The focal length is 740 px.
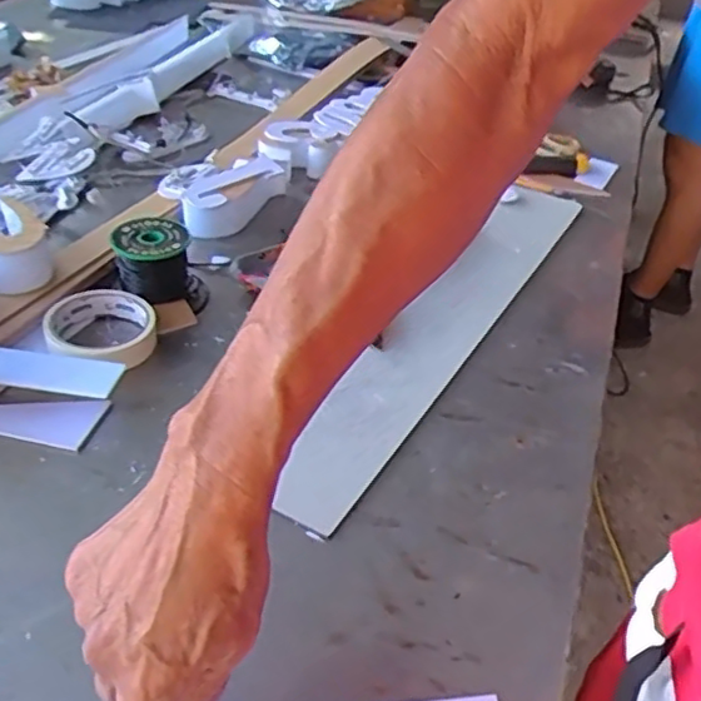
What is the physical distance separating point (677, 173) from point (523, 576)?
1568 mm

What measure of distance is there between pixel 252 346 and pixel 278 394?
28mm

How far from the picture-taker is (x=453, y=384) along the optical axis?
0.63m

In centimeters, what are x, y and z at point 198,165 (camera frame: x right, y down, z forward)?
(-18.2, -22.1, 88.0)

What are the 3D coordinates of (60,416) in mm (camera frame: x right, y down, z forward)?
(-221, 50, 561)

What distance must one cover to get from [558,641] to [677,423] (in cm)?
147.5

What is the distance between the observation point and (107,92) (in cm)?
100.7

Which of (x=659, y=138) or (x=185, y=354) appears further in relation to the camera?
(x=659, y=138)

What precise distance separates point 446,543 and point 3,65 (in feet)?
3.39

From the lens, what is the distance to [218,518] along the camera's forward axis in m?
0.31

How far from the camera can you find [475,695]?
1.349 ft

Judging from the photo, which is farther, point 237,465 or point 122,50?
point 122,50

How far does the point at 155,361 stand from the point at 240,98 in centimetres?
63.9

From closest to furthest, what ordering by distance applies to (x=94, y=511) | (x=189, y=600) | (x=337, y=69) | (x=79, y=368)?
(x=189, y=600), (x=94, y=511), (x=79, y=368), (x=337, y=69)

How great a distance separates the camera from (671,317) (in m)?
2.16

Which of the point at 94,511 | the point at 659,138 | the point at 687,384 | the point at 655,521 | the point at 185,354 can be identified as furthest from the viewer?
the point at 687,384

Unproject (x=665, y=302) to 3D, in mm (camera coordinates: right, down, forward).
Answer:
(904, -138, 2116)

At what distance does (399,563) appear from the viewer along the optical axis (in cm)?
48.3

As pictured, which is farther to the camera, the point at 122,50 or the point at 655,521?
the point at 655,521

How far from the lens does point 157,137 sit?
0.96 m

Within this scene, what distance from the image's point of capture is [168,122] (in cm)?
99.9

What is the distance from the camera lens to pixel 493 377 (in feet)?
2.11

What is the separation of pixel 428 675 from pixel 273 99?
0.92 meters
